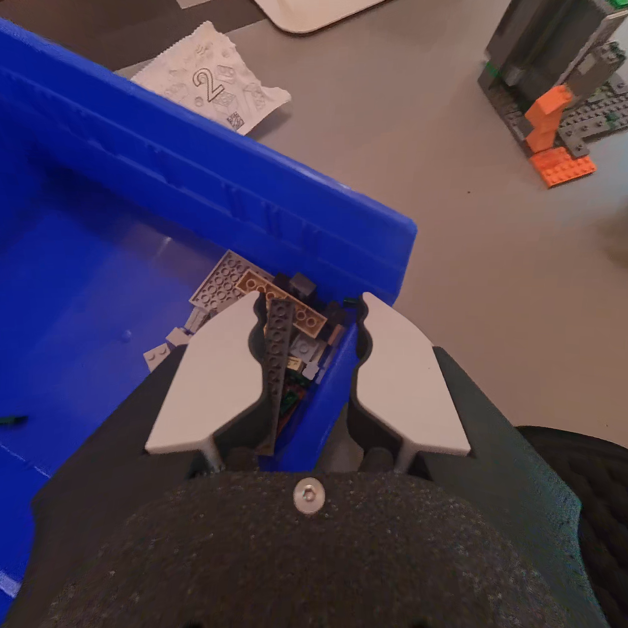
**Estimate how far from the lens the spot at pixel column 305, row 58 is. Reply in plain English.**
Its depth is about 256mm.

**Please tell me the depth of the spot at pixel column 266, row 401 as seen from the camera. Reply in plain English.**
Somewhere near 72mm.

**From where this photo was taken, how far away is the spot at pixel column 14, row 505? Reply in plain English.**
139mm or so.

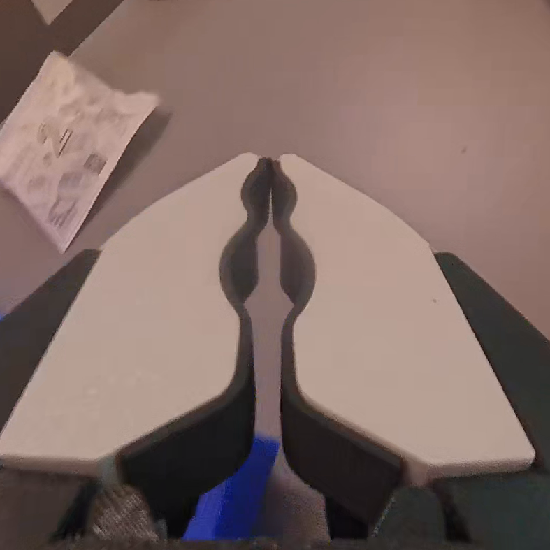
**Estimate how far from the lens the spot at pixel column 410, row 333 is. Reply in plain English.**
Its depth is about 82mm.

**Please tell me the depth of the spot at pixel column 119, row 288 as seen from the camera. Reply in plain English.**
Somewhere near 87mm.

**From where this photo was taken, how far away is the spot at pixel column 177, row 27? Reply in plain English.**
341mm or so.

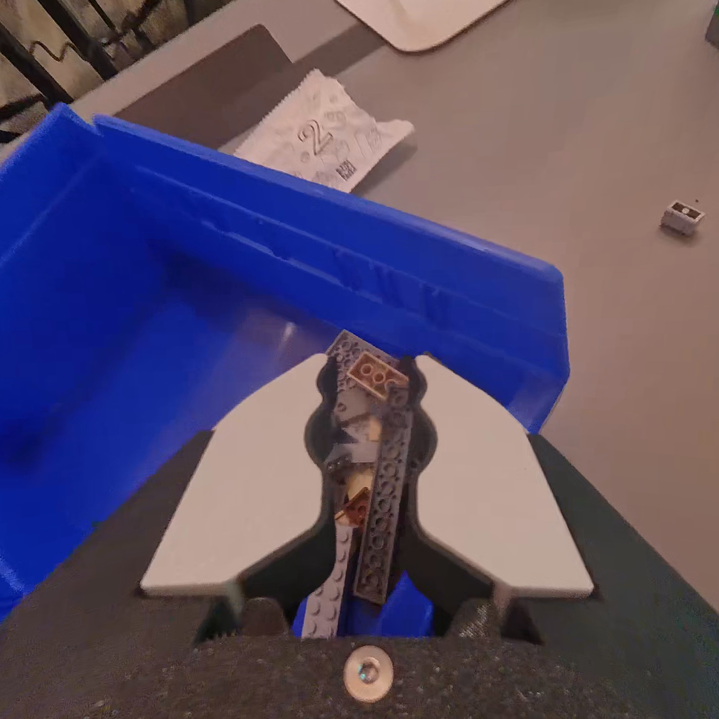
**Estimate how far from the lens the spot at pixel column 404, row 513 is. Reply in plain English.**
Its depth is about 181mm.

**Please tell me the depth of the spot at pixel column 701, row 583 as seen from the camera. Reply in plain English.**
Somewhere near 152mm.

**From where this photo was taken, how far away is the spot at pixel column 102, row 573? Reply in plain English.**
62mm or so.

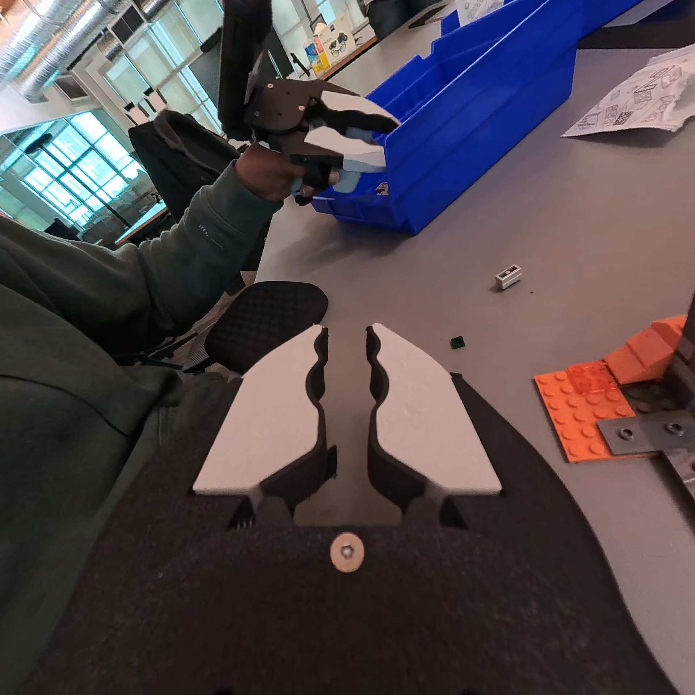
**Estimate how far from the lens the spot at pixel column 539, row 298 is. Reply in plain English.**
Its depth is about 200mm.

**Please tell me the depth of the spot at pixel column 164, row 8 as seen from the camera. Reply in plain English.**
Somewhere near 4345mm.

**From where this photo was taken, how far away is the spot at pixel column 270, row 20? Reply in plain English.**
224mm or so.

